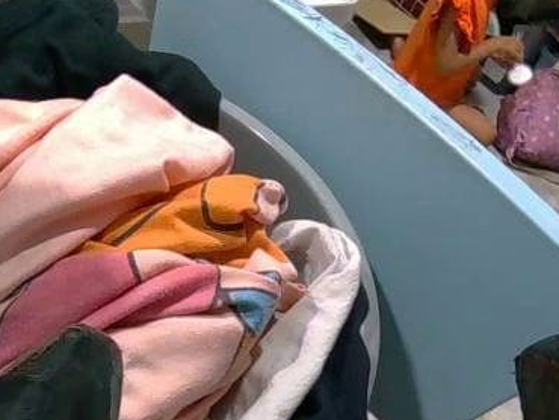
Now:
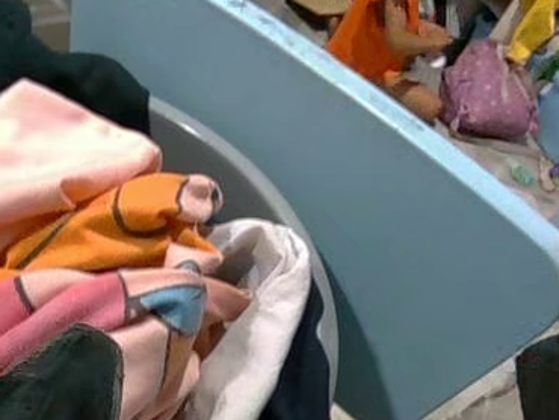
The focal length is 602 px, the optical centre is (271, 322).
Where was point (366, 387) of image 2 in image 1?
[399, 394]
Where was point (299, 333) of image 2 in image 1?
[345, 329]
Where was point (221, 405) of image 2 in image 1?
[267, 388]
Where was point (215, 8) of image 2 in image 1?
[293, 20]
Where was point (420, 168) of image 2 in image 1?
[474, 187]
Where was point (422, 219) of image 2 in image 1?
[471, 237]
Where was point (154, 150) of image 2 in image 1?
[230, 149]
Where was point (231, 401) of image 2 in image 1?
[277, 384]
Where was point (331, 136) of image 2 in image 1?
[390, 150]
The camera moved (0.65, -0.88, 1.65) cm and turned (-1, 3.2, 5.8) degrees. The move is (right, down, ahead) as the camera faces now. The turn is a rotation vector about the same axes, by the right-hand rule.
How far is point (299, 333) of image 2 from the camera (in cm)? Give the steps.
Same point in image 1: (345, 329)
Lens distortion: small
Corrected for the turn = (345, 329) rotated by (1, -3.2, -5.8) degrees = (311, 313)
Parallax in y = 313 - 333 = -20 px
Pixels from centre = 313 - 322 = -9 px
Depth = (focal length * move down - pixels from centre * move ahead) / parallax = (602 * (-0.88) - (-9) * 1.65) / (-20) = (-529.76 - (-14.85)) / (-20) = -514.91 / (-20) = 25.7 cm
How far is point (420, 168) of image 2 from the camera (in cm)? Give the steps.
Same point in image 1: (474, 187)
Lens distortion: small
Corrected for the turn = (474, 187) rotated by (1, -3.2, -5.8) degrees = (423, 160)
Parallax in y = 160 - 168 = -8 px, too small to triangulate
Depth: about 34.9 cm
